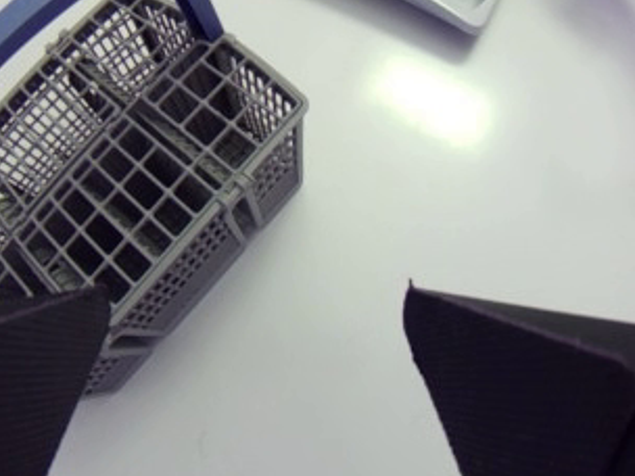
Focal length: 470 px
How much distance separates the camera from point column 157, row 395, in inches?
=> 12.1
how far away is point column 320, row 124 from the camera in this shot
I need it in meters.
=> 0.352
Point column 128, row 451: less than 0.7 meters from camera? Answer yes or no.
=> Yes.
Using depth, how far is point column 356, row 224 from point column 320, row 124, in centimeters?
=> 8.2
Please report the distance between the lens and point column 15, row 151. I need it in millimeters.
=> 227
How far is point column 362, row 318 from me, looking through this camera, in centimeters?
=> 32.4
